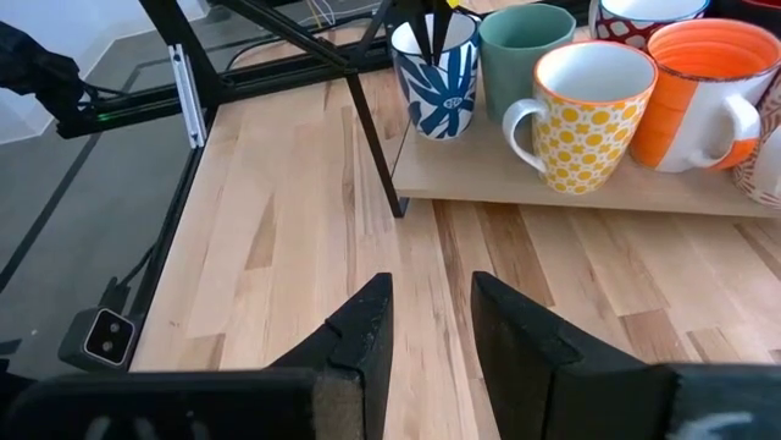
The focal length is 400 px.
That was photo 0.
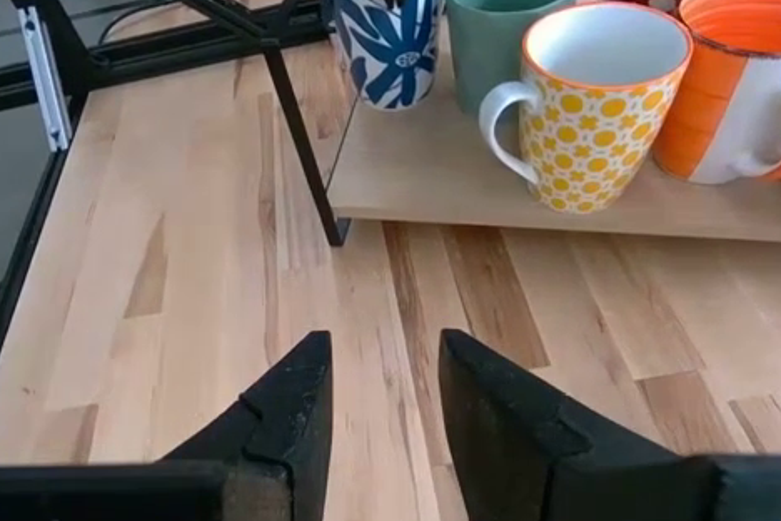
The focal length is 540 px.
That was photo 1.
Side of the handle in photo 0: right.
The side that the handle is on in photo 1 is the right.
